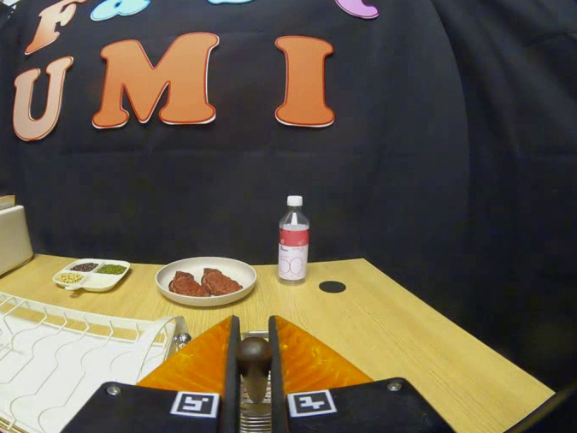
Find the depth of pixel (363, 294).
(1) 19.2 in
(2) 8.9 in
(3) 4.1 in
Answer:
1
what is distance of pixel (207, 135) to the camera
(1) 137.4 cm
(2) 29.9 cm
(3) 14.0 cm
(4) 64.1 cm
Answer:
4
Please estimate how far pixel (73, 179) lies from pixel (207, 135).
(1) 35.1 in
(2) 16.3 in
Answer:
2
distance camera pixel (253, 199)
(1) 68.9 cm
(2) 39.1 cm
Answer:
1
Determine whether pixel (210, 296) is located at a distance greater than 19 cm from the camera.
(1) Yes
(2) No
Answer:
1
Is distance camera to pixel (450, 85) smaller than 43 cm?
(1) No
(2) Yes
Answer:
1
